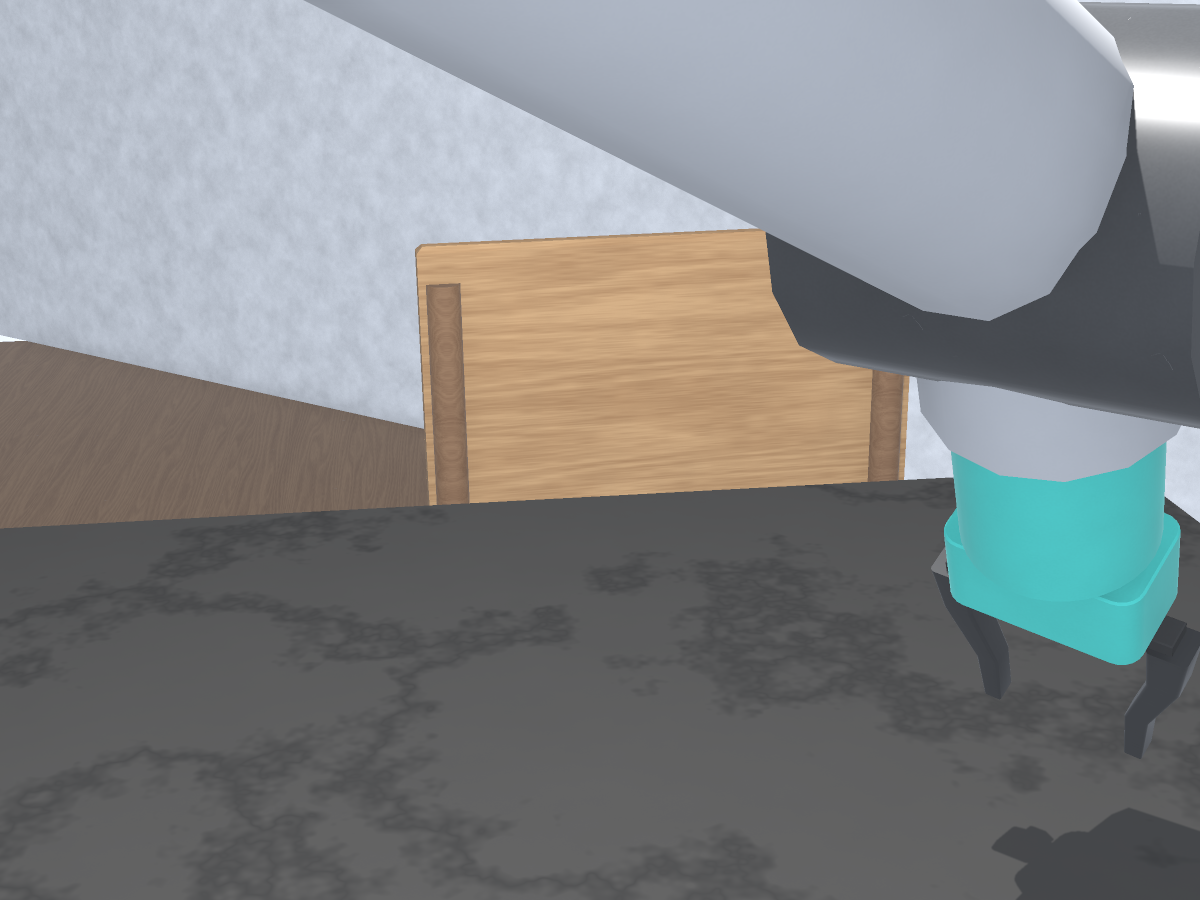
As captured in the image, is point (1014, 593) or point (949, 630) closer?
point (1014, 593)

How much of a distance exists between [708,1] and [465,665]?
0.624 m

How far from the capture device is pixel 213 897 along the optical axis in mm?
641

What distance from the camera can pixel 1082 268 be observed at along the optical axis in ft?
1.224

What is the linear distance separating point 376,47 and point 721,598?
264.7 cm

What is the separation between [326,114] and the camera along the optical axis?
3.464 meters

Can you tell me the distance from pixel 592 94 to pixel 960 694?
0.597 metres

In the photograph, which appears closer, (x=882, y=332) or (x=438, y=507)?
(x=882, y=332)

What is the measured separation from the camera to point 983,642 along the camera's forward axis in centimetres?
59.9

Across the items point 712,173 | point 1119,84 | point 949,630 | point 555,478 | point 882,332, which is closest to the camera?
point 712,173

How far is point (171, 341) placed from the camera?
3.993 m

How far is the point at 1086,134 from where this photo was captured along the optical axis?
34.6 cm

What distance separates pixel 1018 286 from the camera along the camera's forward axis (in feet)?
1.230

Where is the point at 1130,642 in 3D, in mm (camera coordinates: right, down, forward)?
(177, 64, 518)

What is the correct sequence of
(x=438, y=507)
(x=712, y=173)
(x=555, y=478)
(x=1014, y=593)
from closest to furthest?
(x=712, y=173), (x=1014, y=593), (x=438, y=507), (x=555, y=478)

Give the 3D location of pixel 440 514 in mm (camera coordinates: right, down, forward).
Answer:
(-108, 44, 1053)

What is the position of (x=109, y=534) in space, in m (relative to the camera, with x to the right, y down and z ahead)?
(-0.324, 0.056, 1.026)

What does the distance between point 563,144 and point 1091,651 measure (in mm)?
2682

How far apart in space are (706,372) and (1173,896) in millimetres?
739

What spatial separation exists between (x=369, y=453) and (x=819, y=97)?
10.368ft

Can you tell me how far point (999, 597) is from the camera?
541 mm

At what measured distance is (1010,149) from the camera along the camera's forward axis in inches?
12.87
